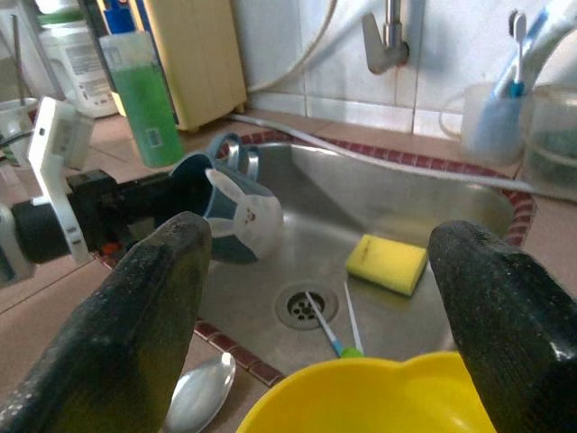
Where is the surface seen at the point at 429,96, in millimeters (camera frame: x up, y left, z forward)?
(154, -188, 483)

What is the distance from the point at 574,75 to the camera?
1.235 feet

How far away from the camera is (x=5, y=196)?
19.67 inches

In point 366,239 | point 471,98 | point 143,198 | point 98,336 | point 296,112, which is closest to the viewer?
point 98,336

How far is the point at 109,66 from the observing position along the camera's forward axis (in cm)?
45.4

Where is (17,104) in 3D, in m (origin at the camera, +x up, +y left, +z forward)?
(0.171, 0.436, 0.579)

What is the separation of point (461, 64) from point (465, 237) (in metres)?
0.44

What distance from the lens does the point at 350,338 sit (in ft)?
1.41

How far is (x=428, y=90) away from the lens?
481 mm

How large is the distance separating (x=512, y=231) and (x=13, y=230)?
0.39 metres

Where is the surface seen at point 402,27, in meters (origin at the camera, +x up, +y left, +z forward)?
(0.235, -0.146, 0.463)

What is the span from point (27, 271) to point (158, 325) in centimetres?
24.5

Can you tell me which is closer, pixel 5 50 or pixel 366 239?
pixel 366 239

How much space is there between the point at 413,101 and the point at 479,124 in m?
0.12

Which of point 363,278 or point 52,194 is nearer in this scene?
point 52,194

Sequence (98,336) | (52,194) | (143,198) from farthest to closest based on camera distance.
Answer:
1. (143,198)
2. (52,194)
3. (98,336)

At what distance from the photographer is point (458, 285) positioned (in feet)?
0.27

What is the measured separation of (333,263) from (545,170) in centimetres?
29.3

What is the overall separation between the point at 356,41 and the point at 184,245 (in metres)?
0.51

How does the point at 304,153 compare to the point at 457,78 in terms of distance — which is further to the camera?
the point at 304,153

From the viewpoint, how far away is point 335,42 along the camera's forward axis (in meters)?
0.53

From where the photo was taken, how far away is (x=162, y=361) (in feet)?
0.23

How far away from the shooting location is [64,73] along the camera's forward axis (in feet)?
2.37
